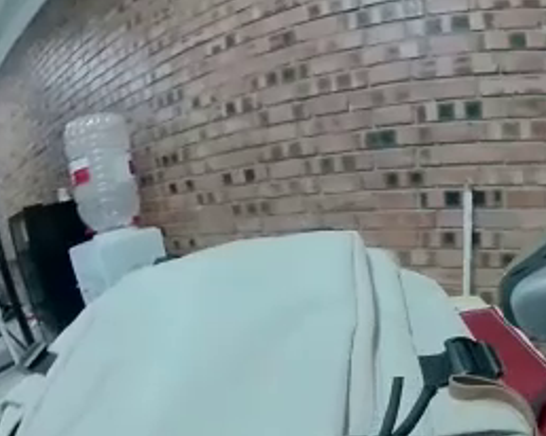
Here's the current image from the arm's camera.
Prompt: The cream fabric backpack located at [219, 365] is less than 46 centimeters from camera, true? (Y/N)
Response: Y

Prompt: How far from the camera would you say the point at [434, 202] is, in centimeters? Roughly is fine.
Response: 83

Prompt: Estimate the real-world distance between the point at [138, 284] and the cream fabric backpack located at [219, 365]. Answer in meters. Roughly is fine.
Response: 0.16

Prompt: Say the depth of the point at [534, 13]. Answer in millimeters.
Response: 597

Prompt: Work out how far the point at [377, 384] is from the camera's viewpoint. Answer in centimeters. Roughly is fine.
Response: 15

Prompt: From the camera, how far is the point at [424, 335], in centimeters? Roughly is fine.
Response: 18

